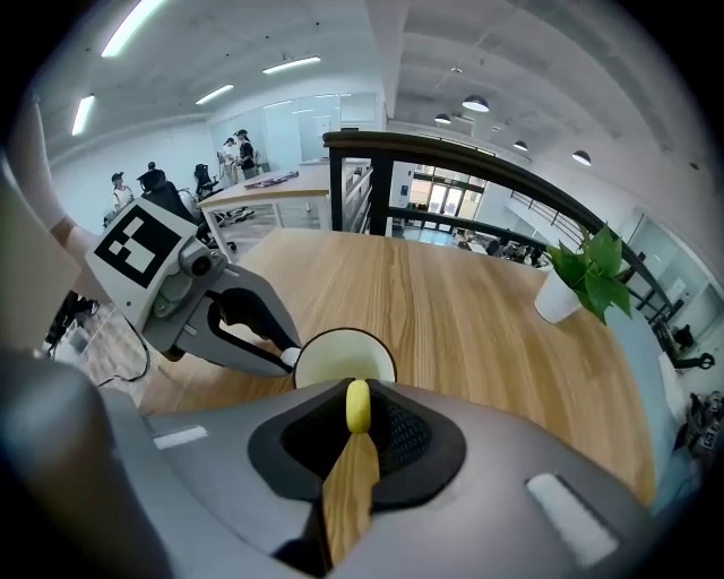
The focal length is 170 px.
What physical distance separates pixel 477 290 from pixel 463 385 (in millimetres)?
221

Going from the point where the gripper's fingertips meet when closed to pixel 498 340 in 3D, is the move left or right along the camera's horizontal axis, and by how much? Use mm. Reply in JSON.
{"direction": "right", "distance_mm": 246}

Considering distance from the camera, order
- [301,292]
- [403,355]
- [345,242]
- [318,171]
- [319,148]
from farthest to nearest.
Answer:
[319,148] → [318,171] → [345,242] → [301,292] → [403,355]

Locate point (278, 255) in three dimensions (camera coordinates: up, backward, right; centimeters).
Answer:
(9.7, -39.2, -20.4)

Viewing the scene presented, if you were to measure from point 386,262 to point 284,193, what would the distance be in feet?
2.627

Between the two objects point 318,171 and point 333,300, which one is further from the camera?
point 318,171

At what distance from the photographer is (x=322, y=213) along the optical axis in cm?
87.8

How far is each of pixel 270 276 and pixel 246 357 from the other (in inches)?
9.50

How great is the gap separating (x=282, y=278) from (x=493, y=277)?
1.634 ft

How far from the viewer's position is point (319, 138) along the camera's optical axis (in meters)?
3.519

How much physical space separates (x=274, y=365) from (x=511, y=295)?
478 millimetres

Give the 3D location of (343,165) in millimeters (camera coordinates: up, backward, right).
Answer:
(415, -472, -59)

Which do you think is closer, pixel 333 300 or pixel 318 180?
pixel 333 300

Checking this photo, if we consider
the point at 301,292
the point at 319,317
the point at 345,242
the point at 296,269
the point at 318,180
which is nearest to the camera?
the point at 319,317

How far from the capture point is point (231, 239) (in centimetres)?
217.8

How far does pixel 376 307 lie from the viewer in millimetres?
291

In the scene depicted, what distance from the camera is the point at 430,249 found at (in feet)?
1.420

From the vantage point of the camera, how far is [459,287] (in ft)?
1.100

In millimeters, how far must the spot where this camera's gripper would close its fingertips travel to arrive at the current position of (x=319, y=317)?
178

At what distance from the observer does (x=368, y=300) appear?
0.989 feet

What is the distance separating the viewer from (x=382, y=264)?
37.6cm

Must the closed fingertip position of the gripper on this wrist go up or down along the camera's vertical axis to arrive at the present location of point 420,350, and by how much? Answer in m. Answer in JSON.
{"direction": "down", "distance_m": 0.029}

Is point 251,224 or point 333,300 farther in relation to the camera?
point 251,224

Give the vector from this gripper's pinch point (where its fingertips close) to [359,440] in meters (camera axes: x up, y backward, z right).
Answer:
(-0.112, -0.052, 0.004)

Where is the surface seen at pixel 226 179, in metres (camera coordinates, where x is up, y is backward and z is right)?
(3.366, -3.645, -3.932)

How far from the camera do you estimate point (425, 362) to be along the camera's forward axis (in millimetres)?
225

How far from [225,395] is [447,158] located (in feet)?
2.371
